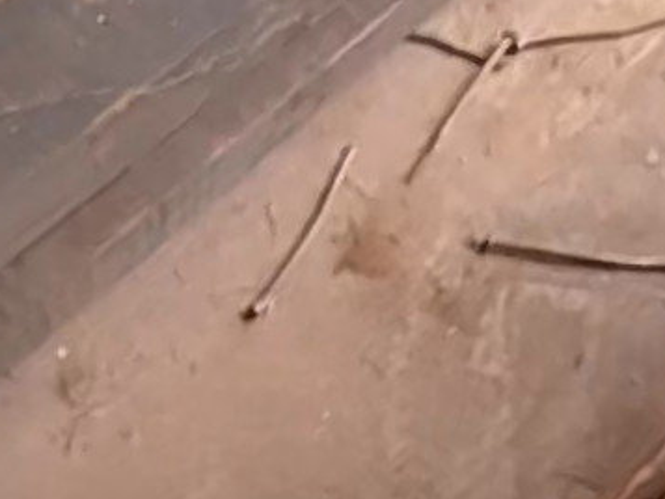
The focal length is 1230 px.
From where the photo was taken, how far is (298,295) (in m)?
0.57

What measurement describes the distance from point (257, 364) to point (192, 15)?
15.8 cm

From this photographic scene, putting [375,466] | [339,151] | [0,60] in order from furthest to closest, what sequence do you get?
[339,151], [375,466], [0,60]

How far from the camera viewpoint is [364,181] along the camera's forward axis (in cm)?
59.1

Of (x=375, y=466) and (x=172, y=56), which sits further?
(x=375, y=466)

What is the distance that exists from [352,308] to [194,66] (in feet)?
0.46

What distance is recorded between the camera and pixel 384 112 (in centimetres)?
60.6

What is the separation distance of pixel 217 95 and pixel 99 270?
90 millimetres

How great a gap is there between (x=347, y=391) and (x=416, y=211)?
0.315ft

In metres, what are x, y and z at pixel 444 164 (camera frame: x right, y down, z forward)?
(0.054, -0.041, 0.598)

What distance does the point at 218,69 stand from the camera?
50.6 cm

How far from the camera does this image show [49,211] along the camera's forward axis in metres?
0.49

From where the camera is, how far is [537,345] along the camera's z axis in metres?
0.56

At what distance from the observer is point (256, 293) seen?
0.57 meters

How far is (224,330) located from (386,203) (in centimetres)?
10.0

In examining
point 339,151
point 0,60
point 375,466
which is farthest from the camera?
point 339,151

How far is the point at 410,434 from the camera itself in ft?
1.78

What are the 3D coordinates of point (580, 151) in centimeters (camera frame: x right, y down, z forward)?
(12.2, -4.8, 60.7)

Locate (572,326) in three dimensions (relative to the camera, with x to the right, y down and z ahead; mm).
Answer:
(110, 35, 568)

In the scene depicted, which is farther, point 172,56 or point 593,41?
point 593,41

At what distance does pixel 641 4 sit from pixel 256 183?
22.6 cm

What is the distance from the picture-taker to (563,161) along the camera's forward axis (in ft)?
1.98

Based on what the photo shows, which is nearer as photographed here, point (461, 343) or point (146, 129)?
point (146, 129)
